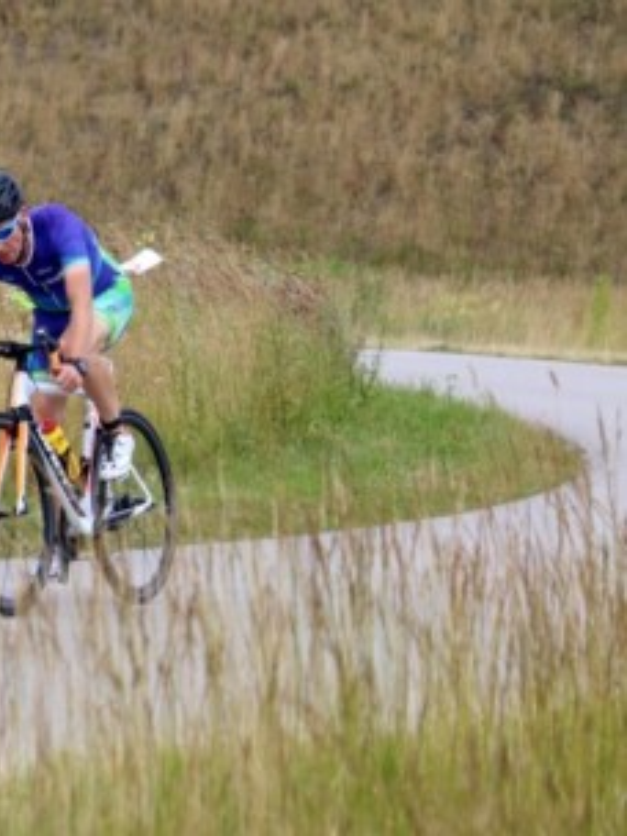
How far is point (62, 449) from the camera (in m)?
19.469
